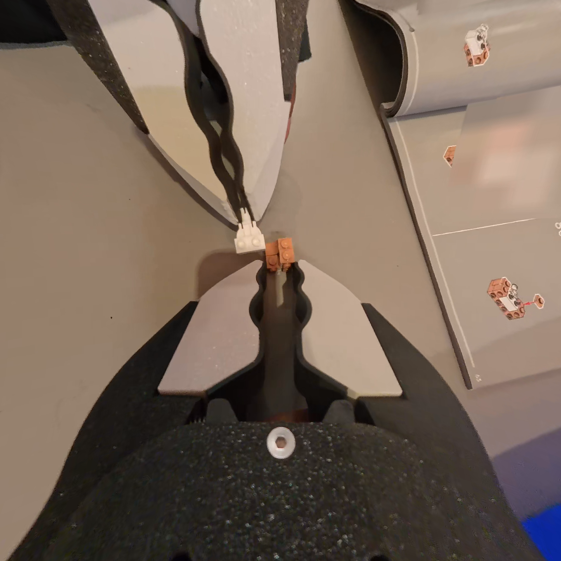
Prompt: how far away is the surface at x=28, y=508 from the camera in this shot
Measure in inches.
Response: 4.6 inches

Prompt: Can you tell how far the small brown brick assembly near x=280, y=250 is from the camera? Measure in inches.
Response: 5.3 inches

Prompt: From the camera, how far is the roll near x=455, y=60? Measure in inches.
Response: 5.5 inches

